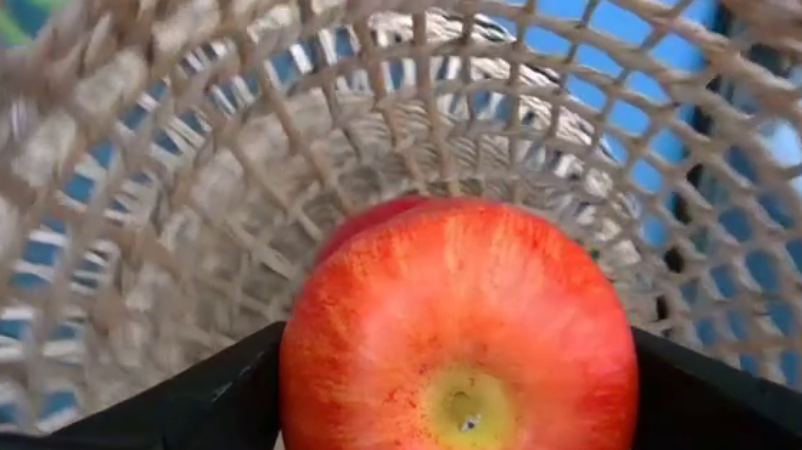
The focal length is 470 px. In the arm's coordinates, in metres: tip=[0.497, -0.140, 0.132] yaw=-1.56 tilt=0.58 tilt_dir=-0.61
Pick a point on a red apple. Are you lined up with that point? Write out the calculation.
Red apple: at (459, 377)
Going straight down, the gripper lands at: (442, 337)
Gap right in the image ~ -0.010 m (measured in the arm's xy plane; from this camera angle, the point appears right of the landing spot)
Gap up in the image ~ -0.005 m
Image right, in the arm's axes = (cos(yaw), sin(yaw)) = (cos(-1.56), sin(-1.56)) = (0.011, -1.000)
Image up, in the arm's axes = (-sin(yaw), cos(yaw)) = (1.000, 0.011)
Move = gap right * image right + gap up * image up = -0.010 * (0.011, -1.000) + (-0.005) * (1.000, 0.011) = (-0.005, 0.010) m
Goal = tip + move = (0.497, -0.140) + (-0.005, 0.010) = (0.492, -0.130) m
Length of the move = sqrt((-0.005)**2 + 0.010**2) = 0.011 m
Lined up (within 0.02 m)? 0.011 < 0.02, so yes
